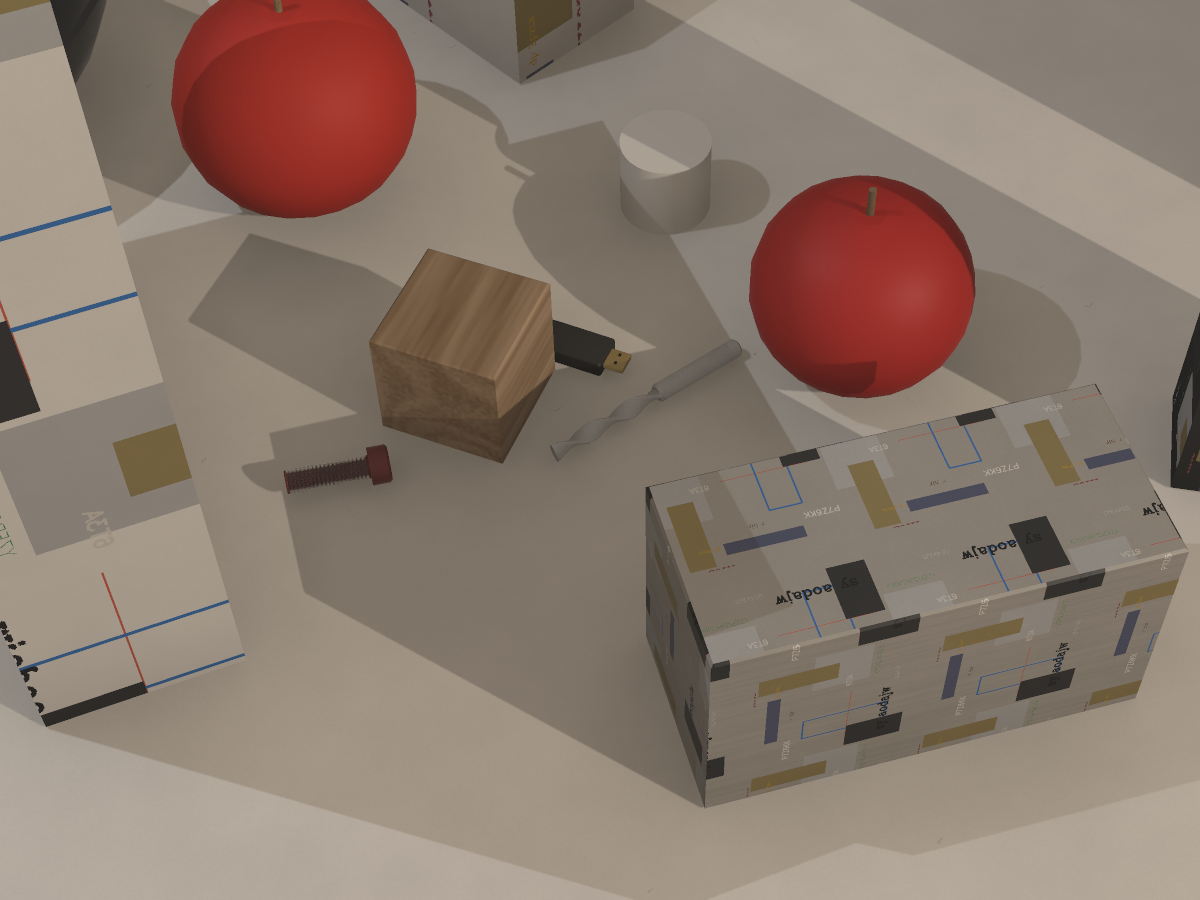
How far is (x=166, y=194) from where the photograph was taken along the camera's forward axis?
2.379 ft

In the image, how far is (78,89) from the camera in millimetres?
761

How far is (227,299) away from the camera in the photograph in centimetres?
69.3

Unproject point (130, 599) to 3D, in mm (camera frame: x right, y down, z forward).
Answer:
(-131, 42, 559)

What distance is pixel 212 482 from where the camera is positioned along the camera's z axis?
0.644m

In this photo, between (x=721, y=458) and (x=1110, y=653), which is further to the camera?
(x=721, y=458)

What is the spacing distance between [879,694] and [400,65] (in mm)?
280

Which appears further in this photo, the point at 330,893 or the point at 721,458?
the point at 721,458

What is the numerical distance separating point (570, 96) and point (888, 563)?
0.291m

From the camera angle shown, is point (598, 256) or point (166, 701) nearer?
point (166, 701)

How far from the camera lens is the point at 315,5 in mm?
670

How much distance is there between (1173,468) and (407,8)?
1.141 ft

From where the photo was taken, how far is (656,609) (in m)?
0.573

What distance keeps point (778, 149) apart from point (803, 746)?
26.2 centimetres

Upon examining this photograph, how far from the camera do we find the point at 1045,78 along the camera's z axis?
29.67 inches

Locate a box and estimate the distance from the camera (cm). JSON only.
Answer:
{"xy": [905, 591], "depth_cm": 52.1}

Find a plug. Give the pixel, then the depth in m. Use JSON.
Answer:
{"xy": [587, 350], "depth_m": 0.667}

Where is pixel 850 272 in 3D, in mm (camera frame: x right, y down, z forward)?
(76, -54, 611)

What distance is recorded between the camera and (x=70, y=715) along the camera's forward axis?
0.589 meters
